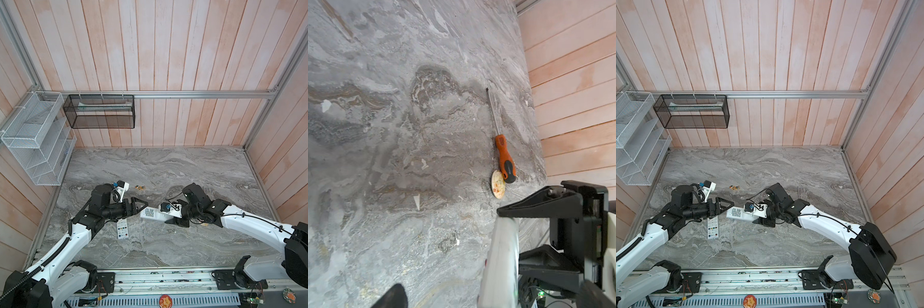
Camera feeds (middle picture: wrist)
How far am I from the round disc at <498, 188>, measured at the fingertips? 32.8 cm from the fingertips.
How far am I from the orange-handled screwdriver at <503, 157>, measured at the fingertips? 35.7 cm from the fingertips.
